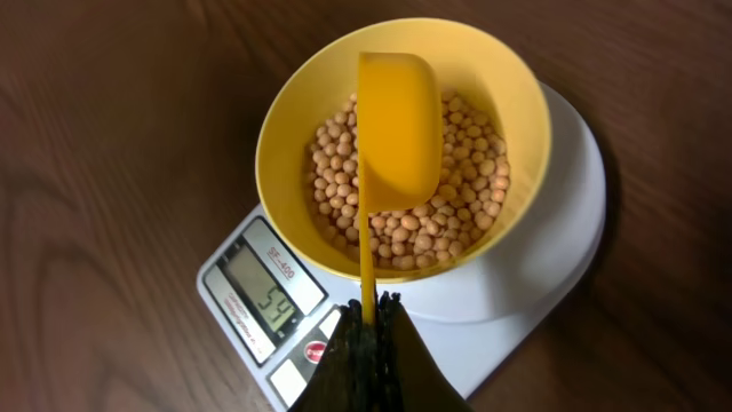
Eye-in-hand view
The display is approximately 0.7 in in width.
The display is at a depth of 8.1 in.
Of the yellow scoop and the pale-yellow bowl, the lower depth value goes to the yellow scoop.
